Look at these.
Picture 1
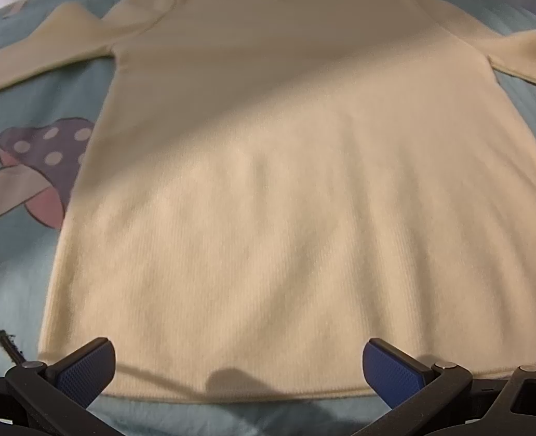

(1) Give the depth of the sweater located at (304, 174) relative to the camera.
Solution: 25.2 centimetres.
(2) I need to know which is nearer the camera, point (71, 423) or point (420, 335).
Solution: Point (71, 423), by the look of it.
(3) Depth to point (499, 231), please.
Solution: Somewhere near 23.0 centimetres.
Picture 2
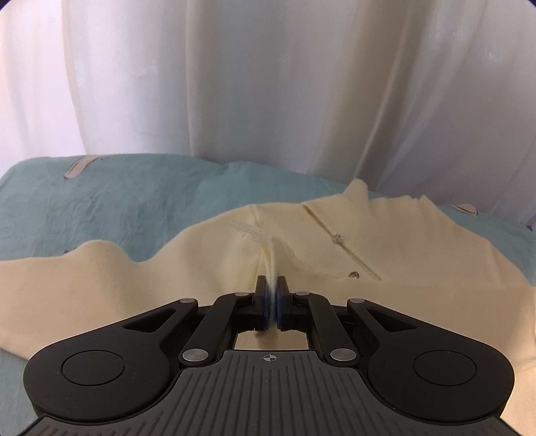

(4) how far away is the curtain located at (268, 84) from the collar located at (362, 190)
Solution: Just about 16.5 centimetres.
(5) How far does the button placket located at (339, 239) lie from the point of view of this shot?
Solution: Its depth is about 22.9 centimetres.
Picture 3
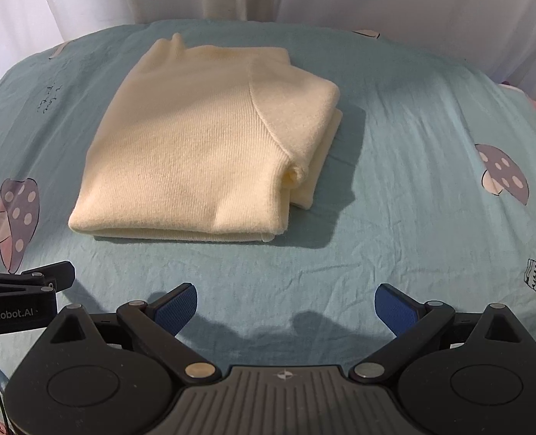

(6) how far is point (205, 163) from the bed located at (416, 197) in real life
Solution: Estimated: 19.3 centimetres.
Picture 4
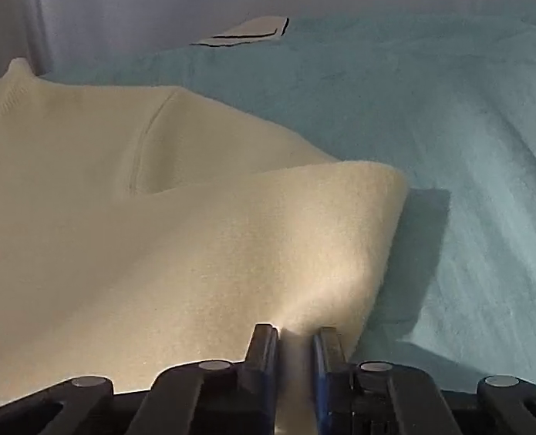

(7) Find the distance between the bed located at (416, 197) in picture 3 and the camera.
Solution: Around 24.5 centimetres.
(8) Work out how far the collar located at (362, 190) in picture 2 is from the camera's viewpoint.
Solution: That's 26.7 centimetres.
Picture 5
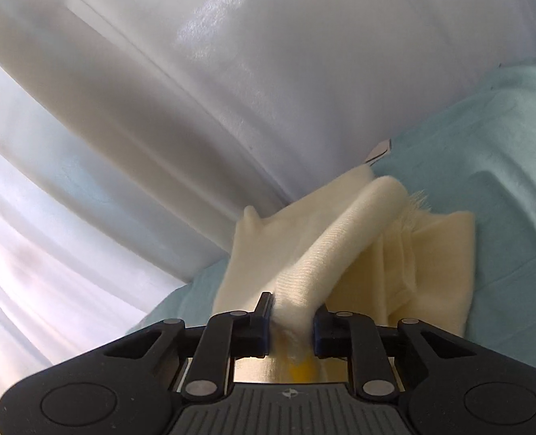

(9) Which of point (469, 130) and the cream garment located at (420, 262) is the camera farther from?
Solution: My answer is point (469, 130).
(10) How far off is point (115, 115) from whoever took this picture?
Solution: It's 38.6 centimetres away.
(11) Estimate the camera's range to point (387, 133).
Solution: Roughly 41.4 centimetres from the viewpoint.
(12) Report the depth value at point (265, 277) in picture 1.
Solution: Its depth is about 20.7 centimetres.
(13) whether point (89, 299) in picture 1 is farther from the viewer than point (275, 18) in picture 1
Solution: no
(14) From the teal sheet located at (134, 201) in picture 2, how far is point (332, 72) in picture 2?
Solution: My estimate is 26.5 centimetres.
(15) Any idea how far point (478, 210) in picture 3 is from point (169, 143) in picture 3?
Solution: Approximately 30.4 centimetres.
